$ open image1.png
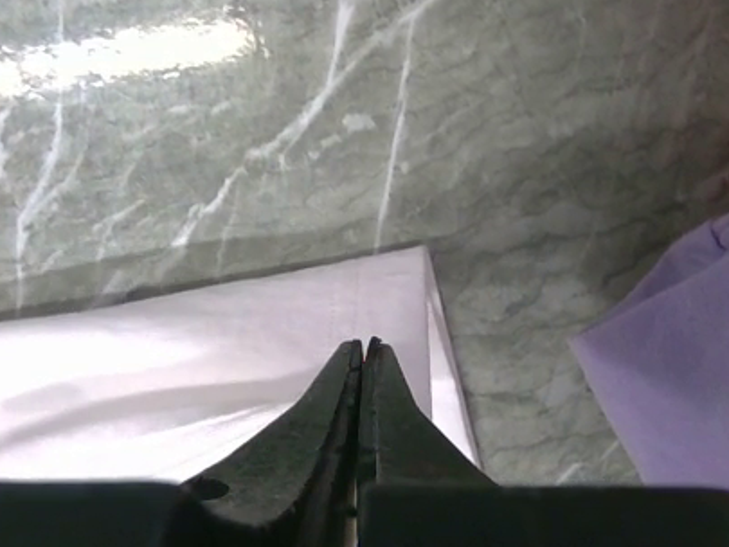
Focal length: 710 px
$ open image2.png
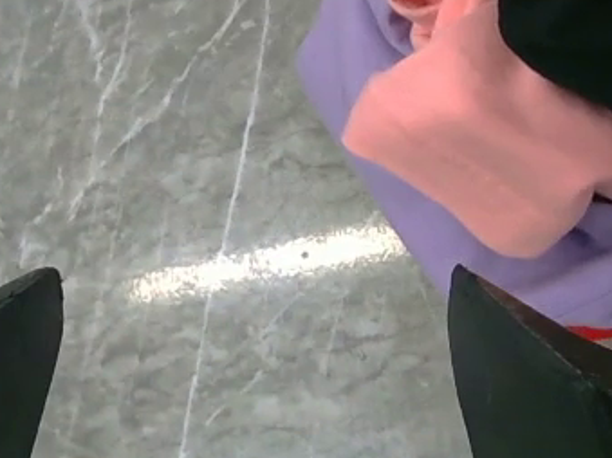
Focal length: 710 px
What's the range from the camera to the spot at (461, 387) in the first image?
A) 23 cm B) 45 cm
A
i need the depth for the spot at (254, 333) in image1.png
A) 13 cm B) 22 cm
B
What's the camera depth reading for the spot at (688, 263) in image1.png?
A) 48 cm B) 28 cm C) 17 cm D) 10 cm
C
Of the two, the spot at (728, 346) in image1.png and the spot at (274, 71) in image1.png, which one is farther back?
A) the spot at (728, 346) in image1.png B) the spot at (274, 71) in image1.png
B
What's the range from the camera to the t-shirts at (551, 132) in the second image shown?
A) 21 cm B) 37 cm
A
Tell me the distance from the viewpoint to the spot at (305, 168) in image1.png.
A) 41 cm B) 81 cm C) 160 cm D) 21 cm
D
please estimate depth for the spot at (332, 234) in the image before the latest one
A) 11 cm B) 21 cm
B
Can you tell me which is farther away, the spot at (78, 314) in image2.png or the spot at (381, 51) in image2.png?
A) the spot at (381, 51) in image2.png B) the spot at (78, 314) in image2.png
B
